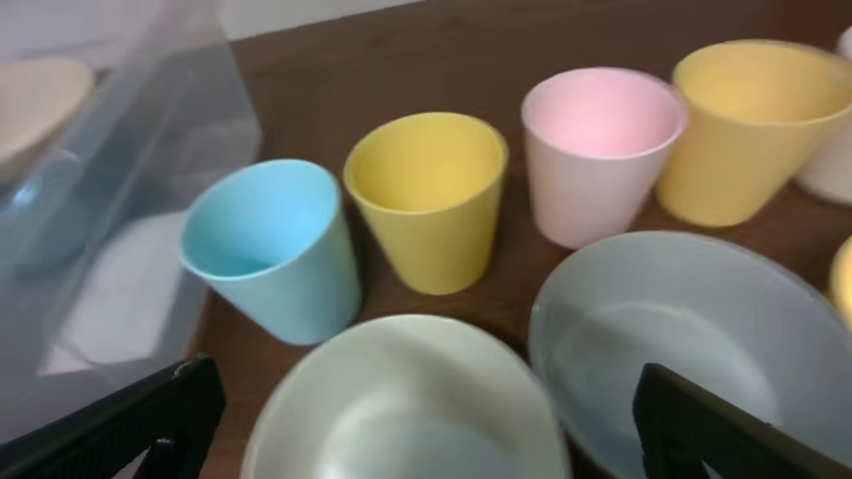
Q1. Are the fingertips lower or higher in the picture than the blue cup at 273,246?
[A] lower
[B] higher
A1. [A]

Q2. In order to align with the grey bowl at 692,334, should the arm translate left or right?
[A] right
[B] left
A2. [A]

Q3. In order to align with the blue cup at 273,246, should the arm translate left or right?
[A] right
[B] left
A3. [B]

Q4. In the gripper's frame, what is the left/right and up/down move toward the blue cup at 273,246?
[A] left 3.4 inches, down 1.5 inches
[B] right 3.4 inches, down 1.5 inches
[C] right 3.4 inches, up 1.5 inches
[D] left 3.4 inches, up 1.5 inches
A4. [A]

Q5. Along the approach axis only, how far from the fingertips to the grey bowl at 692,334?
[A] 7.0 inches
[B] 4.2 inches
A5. [B]

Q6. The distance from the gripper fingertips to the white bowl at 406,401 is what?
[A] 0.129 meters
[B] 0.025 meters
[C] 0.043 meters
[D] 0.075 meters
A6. [A]

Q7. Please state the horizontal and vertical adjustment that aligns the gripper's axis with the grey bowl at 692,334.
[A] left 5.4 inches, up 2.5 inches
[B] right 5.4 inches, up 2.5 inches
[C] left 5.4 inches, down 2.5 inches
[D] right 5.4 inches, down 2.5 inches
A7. [D]

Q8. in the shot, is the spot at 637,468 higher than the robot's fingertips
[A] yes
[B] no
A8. [B]

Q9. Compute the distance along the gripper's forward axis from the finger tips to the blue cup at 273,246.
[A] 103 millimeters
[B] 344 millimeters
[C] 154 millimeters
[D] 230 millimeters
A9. [C]

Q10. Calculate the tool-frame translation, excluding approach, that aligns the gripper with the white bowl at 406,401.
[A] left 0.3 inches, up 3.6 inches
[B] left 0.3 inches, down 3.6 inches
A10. [B]

